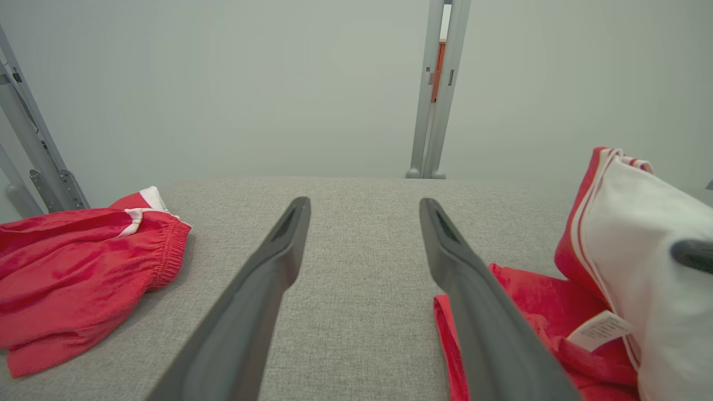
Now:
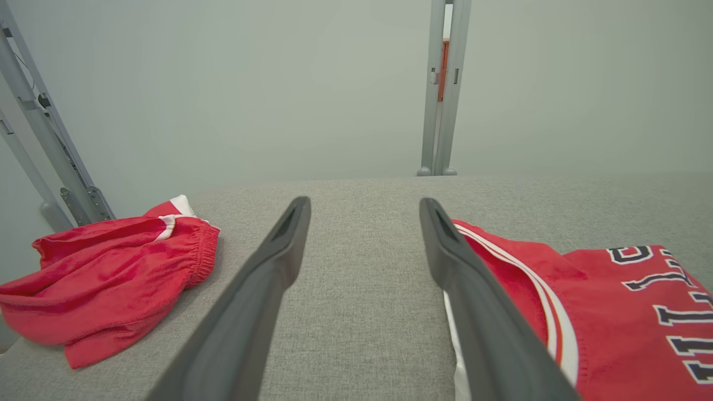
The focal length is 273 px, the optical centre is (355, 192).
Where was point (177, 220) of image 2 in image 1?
[144, 214]
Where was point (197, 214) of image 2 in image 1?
[169, 208]
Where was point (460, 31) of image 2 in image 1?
[458, 31]
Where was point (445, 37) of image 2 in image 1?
[442, 37]
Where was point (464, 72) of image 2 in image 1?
[460, 74]
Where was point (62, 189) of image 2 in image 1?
[32, 171]
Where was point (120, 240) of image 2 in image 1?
[79, 234]
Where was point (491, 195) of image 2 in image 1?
[480, 203]
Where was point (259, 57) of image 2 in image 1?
[248, 43]
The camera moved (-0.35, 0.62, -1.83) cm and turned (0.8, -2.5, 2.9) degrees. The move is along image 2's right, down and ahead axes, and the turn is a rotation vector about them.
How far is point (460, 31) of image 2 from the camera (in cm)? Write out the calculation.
Match in image 1: (458, 31)
Lens distortion: small
With the camera's turn undone = (458, 31) rotated by (-0.8, 2.5, -2.9) degrees = (463, 28)
Parallax in x = 463 − 460 = 3 px, too small to triangulate
Depth by eye ≈ 60.0 cm
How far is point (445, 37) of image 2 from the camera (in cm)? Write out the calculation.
Match in image 1: (442, 37)
Lens distortion: small
With the camera's turn undone = (442, 37) rotated by (-0.8, 2.5, -2.9) degrees = (447, 35)
Parallax in x = 447 − 445 = 2 px, too small to triangulate
Depth by eye ≈ 61.4 cm
